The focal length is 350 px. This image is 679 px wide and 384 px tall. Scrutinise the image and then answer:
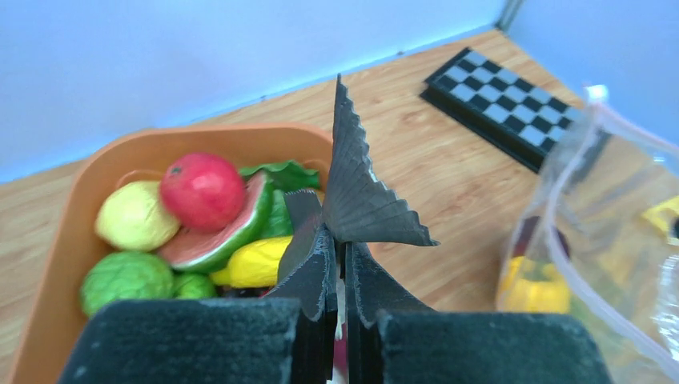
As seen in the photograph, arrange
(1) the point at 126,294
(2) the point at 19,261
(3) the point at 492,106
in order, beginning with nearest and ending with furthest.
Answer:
(1) the point at 126,294 → (2) the point at 19,261 → (3) the point at 492,106

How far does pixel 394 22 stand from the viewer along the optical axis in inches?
26.79

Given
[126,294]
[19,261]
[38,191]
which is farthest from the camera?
[38,191]

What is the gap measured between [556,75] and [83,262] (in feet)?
3.113

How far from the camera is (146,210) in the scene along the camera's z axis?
33.8 cm

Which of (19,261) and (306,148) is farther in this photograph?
(19,261)

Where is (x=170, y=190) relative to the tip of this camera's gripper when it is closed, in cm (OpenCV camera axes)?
(-15.9, -2.1, 16.6)

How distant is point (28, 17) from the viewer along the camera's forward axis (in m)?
0.388

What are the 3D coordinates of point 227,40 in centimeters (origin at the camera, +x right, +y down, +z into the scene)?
(-18.2, -23.9, 53.0)

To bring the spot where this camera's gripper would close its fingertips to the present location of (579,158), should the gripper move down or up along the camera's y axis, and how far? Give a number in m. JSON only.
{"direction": "up", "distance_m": 0.044}

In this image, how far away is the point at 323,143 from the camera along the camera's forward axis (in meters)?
0.382

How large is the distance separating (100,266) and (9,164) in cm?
35.8

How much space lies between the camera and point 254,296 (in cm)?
36.0

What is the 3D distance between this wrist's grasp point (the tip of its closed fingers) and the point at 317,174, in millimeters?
269

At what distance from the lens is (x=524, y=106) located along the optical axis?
0.626 metres

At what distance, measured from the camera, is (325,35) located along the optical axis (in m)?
0.618

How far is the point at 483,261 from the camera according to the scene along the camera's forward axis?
1.639 feet

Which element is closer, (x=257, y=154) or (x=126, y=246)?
(x=126, y=246)

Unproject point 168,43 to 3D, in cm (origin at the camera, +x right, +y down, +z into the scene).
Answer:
(-25.2, -21.6, 48.7)

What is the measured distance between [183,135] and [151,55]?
0.205 meters

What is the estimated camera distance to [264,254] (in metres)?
0.332

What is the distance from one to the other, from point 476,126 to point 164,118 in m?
0.543

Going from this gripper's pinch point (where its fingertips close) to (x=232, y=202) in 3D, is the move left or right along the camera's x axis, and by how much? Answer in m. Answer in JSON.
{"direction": "left", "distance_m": 0.111}

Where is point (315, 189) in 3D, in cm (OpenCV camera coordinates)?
(-3.7, -0.7, 42.3)

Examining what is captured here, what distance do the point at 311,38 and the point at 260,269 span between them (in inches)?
17.54

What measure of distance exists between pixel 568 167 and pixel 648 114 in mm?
638

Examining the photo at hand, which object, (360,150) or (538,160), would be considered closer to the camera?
(360,150)
